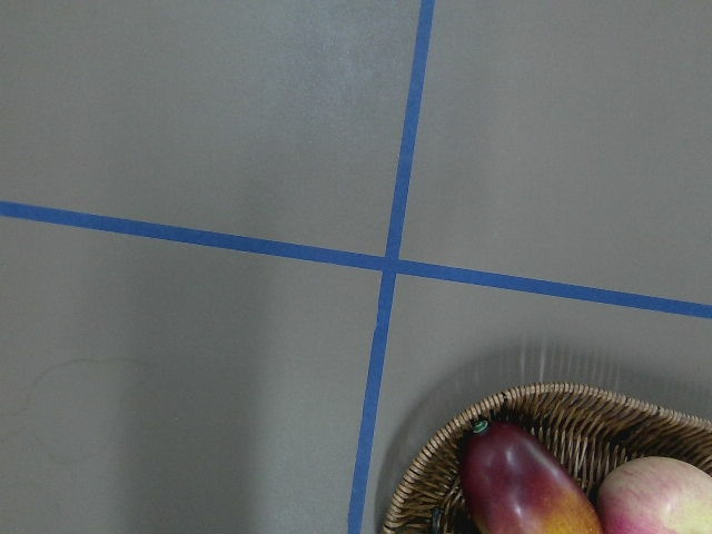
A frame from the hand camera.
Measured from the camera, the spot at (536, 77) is 15.1 in away.
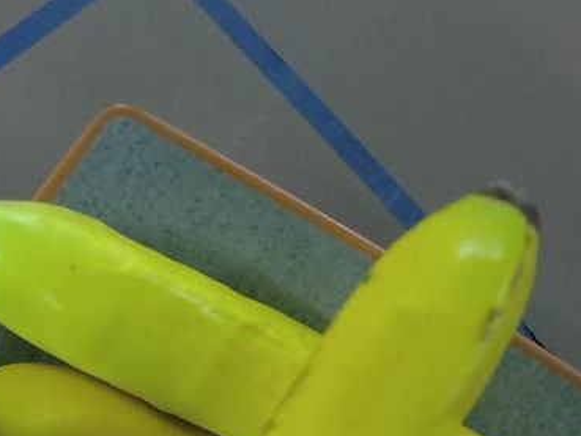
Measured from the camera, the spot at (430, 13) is 12.1 in away.
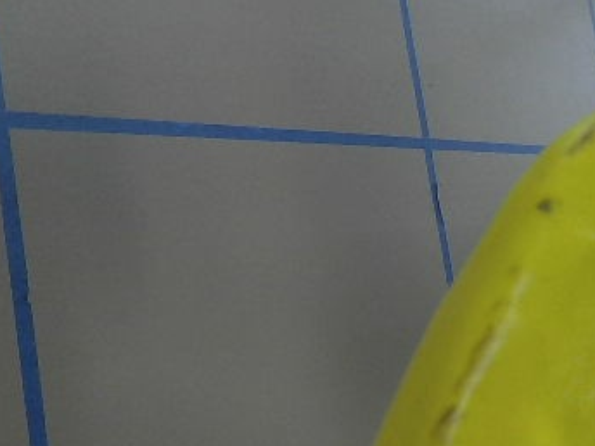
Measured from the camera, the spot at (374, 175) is 26.5 in away.
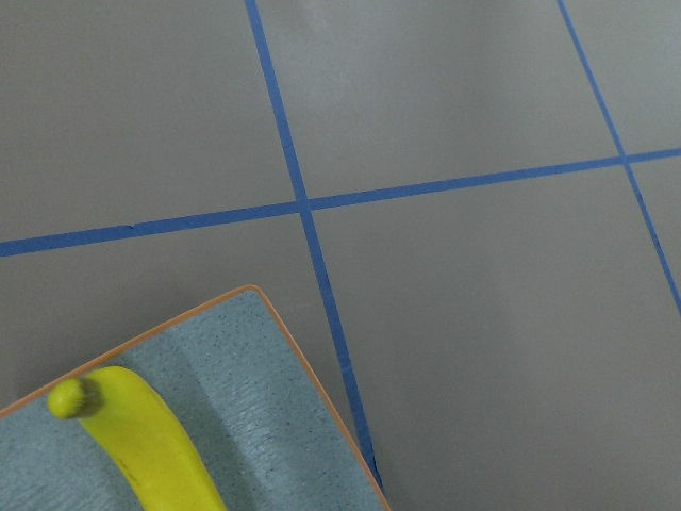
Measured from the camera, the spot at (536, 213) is 19.9 in away.
